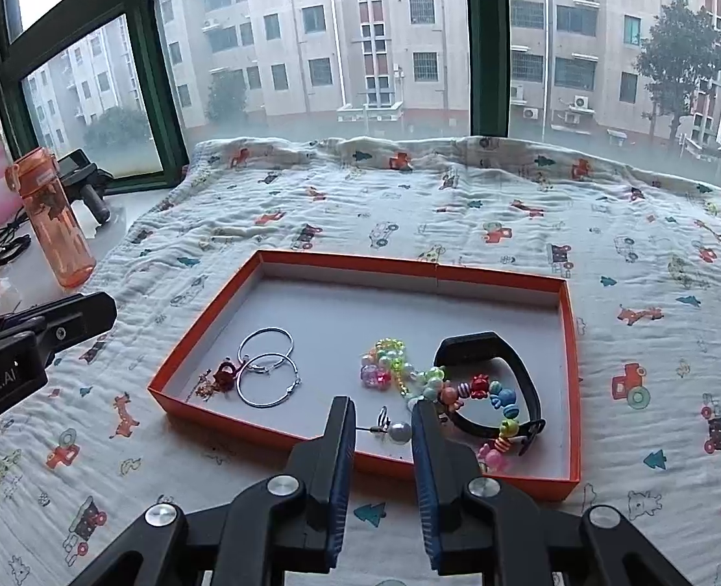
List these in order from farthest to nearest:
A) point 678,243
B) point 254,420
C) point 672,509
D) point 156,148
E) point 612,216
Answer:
point 156,148
point 612,216
point 678,243
point 254,420
point 672,509

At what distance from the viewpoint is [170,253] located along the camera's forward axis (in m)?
0.467

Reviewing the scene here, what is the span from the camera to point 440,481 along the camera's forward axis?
0.079m

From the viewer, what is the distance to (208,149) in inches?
26.14

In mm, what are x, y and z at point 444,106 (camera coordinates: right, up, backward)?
(128, 290, -561)

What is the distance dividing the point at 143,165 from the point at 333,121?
1.593 feet

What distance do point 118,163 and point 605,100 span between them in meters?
1.020

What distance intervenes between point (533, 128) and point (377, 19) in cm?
29.3

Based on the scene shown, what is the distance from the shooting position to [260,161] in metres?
0.640

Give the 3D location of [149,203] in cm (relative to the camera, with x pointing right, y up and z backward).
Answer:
(-42.6, 18.2, -71.1)

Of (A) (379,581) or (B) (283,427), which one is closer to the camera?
(A) (379,581)

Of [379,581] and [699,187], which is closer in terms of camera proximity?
[379,581]

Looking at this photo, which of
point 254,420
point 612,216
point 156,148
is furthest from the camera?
point 156,148

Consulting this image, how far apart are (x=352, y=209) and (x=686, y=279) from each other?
414 mm

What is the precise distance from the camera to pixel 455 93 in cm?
54.3

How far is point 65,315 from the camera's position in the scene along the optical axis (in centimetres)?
13.6

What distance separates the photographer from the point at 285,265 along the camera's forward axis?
1.314ft

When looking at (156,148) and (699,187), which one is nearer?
(699,187)

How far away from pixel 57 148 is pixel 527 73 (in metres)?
1.160

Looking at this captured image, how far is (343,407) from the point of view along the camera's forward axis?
4.44 inches

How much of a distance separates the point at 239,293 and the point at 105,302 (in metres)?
0.218

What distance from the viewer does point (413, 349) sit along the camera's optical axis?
0.311m

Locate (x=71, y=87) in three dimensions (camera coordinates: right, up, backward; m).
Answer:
(-0.725, 0.512, -0.698)
